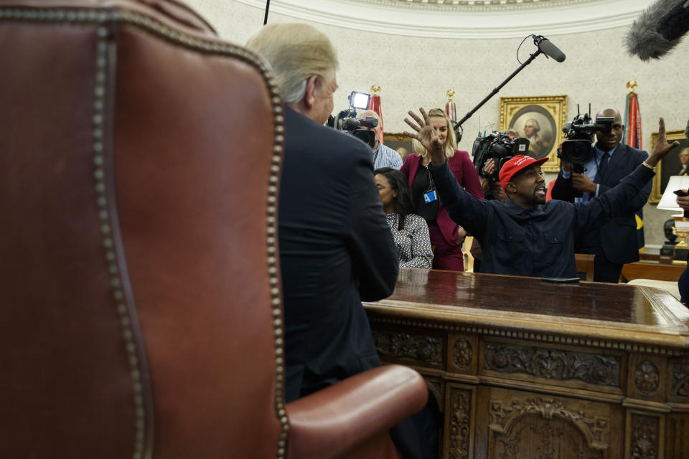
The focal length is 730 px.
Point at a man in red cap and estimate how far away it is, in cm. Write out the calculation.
Pixel: (529, 211)
Edge pixels: (443, 203), (621, 211)
Size in the image = √((621 - 443)² + (211 - 203)²) = 178 px
Physical size ≈ 86.9 cm
Distance from the camera = focal length · physical size / size in the image = 730 · 86.9 / 178 = 356.4 cm
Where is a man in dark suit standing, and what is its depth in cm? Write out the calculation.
Pixel: (596, 184)
Edge pixels: (604, 108), (610, 282)
Size in the image = √((610 - 604)² + (282 - 108)²) = 174 px
Physical size ≈ 99.4 cm
Distance from the camera = focal length · physical size / size in the image = 730 · 99.4 / 174 = 417.0 cm
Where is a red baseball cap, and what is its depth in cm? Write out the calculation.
Pixel: (517, 167)
Edge pixels: (500, 176), (547, 156)
Size in the image = √((547 - 500)² + (176 - 156)²) = 51 px
Physical size ≈ 25.5 cm
Distance from the camera = focal length · physical size / size in the image = 730 · 25.5 / 51 = 365.0 cm
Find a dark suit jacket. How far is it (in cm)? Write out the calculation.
Pixel: (330, 254)
Edge pixels: (328, 128), (330, 384)
Size in the image = √((330 - 328)² + (384 - 128)²) = 256 px
Physical size ≈ 71.2 cm
Distance from the camera = focal length · physical size / size in the image = 730 · 71.2 / 256 = 203.0 cm
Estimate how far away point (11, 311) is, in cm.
155.7
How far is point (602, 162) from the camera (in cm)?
431.9
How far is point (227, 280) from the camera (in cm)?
162.5
